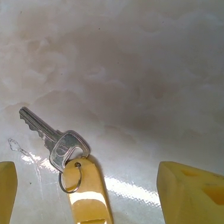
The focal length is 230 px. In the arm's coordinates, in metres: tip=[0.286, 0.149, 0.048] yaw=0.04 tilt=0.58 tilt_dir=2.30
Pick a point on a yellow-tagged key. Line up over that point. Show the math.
Yellow-tagged key: pixel (65, 143)
Where the gripper would land: (114, 147)
Offset right in the image ≈ -0.031 m
Offset up in the image ≈ 0.000 m
Image right, in the arm's axes = (cos(yaw), sin(yaw)) = (cos(0.04), sin(0.04)) = (0.999, 0.040)
Image up, in the arm's axes = (-sin(yaw), cos(yaw)) = (-0.040, 0.999)
Move = offset right × image right + offset up × image up = -0.031 × (0.999, 0.040) + 0.000 × (-0.040, 0.999) = (-0.031, -0.001) m
New position = tip + move = (0.286, 0.149) + (-0.031, -0.001) = (0.255, 0.148) m
Distance to move = √((-0.031)² + (-0.001)²) = 0.031 m
Already lined up (within 0.02 m)? 0.031 ≥ 0.02, so no
